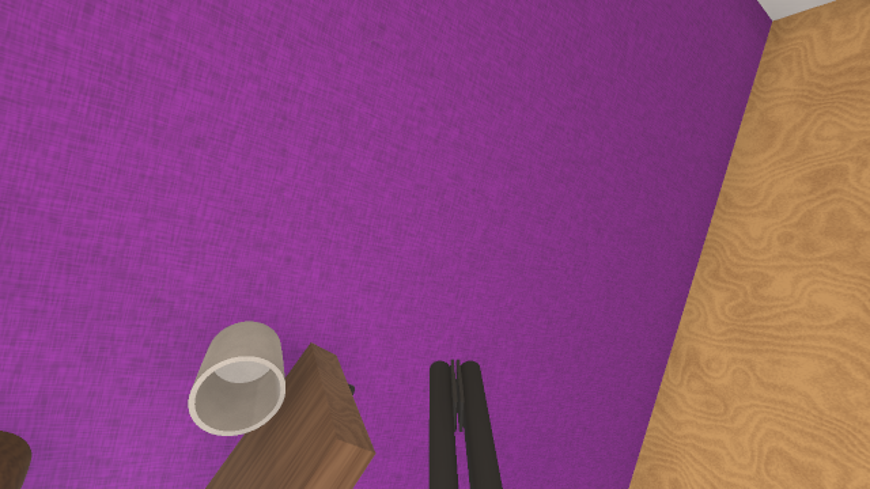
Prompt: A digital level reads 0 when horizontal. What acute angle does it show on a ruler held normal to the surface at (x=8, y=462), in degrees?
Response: 10

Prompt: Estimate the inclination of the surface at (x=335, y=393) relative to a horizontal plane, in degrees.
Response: 90

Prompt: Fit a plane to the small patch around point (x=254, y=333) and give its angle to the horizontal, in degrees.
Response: 89

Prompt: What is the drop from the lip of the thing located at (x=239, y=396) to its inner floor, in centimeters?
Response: 5.3

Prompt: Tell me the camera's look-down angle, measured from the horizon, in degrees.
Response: 62

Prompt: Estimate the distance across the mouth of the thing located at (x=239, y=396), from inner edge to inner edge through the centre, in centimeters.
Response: 4.3

